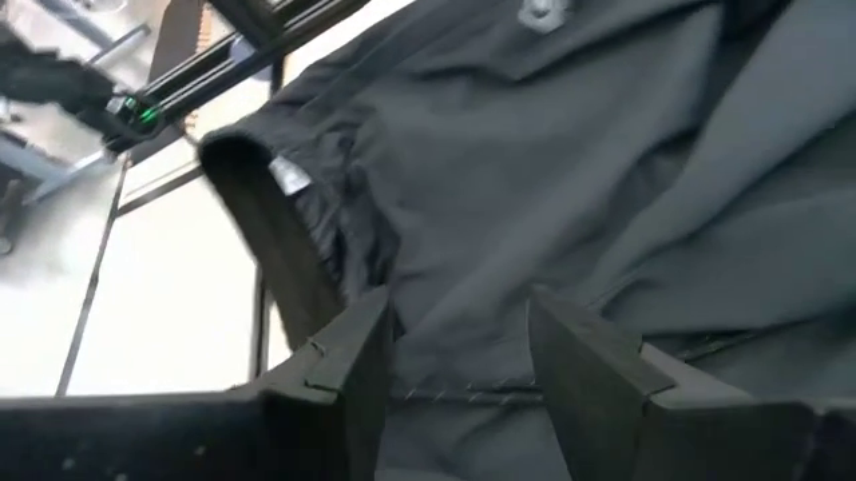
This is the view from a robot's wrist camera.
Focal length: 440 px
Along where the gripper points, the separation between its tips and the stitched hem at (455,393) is 0.09 meters.
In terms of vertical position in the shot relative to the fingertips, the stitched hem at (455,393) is further down.
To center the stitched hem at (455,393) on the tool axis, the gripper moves 0.01 meters right and 0.10 meters down.
